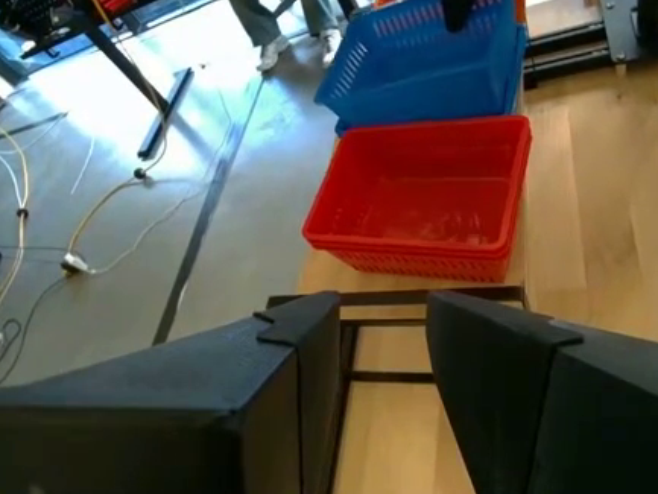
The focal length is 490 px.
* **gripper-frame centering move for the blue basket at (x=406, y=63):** 5.8 centimetres right / 4.7 centimetres up.
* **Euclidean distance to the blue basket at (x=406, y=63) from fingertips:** 44.0 centimetres.
